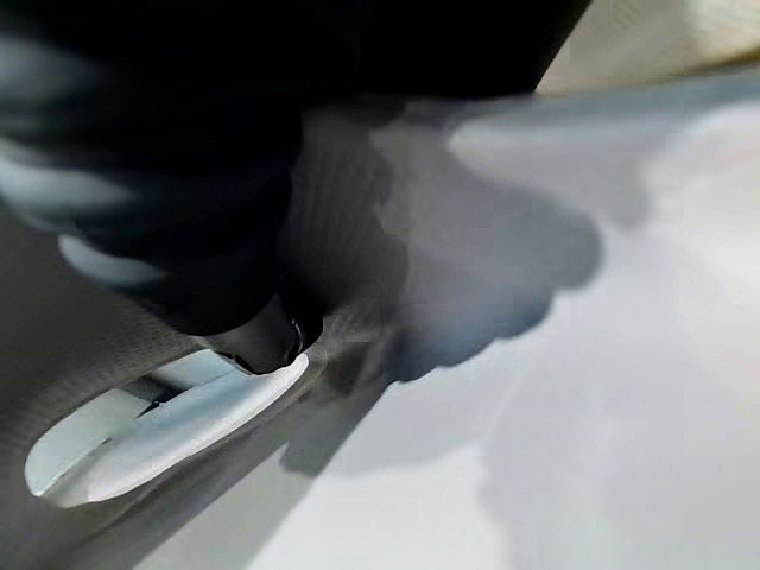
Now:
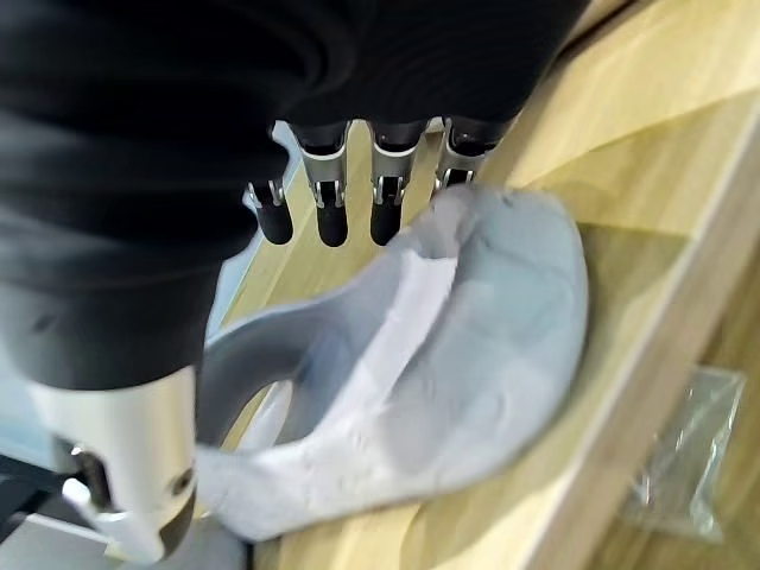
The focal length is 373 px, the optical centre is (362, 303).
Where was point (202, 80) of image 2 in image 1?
on the gripper
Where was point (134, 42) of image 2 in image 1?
on the gripper
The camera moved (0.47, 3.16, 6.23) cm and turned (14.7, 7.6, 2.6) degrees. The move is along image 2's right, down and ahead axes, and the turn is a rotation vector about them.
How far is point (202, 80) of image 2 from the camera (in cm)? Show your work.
Match in image 1: it moves with the camera, so can't triangulate
Estimated depth: about 4.5 cm
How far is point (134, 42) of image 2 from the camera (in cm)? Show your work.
Match in image 1: it moves with the camera, so can't triangulate
Estimated depth: about 4.0 cm
